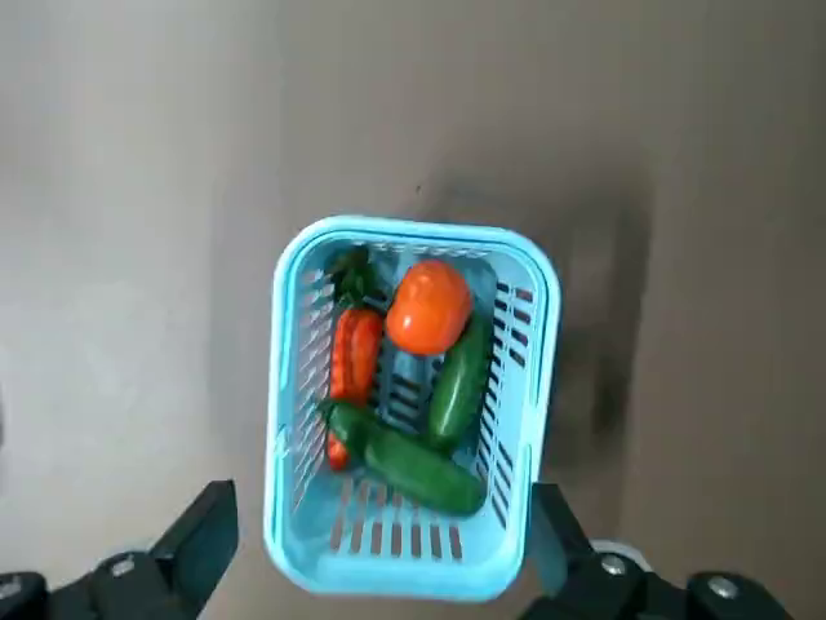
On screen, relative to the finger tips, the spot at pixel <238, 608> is lower.
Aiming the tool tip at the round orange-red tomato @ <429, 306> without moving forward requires 2.0cm right and 2.8cm up.
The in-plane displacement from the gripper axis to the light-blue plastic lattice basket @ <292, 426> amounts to 8.4cm left and 5.7cm down.
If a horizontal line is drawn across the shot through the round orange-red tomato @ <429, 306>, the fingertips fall below it.
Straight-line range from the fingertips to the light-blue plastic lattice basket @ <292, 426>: 23.8cm.
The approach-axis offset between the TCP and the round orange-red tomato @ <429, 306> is 26.8cm.
